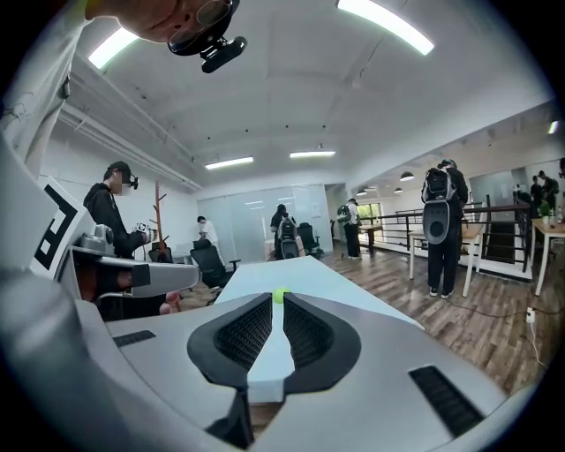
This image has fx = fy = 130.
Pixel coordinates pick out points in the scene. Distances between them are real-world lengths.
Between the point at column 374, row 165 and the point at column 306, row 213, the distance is 2.27 m.
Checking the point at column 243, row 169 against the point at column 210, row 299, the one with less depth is the point at column 210, row 299.
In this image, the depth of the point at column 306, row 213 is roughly 3.89 m.
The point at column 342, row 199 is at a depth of 4.30 m.
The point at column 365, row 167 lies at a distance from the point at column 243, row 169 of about 3.50 m.
